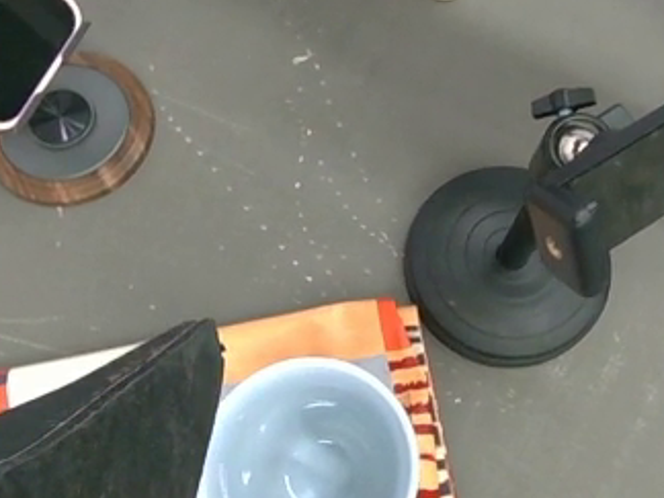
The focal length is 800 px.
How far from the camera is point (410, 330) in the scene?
0.41 m

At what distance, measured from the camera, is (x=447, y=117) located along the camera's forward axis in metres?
0.47

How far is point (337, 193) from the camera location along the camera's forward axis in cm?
45.4

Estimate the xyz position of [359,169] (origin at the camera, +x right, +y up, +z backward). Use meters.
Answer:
(0.017, 0.046, -0.459)

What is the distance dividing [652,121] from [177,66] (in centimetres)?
31.7

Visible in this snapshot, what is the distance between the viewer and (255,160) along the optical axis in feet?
1.52

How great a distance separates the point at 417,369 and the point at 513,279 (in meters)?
0.07

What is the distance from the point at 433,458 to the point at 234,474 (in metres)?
0.11

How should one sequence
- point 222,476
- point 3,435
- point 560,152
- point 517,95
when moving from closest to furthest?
1. point 3,435
2. point 560,152
3. point 222,476
4. point 517,95

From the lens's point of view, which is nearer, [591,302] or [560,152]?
[560,152]

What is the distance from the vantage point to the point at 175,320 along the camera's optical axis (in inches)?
17.19

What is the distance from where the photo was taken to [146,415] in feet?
0.39

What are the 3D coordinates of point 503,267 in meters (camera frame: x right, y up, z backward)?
(0.090, -0.010, -0.415)

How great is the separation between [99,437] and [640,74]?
44.5 cm

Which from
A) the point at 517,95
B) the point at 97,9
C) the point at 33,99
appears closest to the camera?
the point at 33,99

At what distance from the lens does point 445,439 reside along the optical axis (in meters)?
0.41

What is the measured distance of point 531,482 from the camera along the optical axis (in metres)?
0.40

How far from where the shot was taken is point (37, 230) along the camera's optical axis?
456mm

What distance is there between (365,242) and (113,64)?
0.598 feet

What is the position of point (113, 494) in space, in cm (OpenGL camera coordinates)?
(-2.8, -3.2, -10.7)

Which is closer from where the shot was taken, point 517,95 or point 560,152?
point 560,152

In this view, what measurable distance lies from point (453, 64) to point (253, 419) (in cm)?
25.1

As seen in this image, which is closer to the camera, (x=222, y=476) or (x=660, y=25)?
(x=222, y=476)
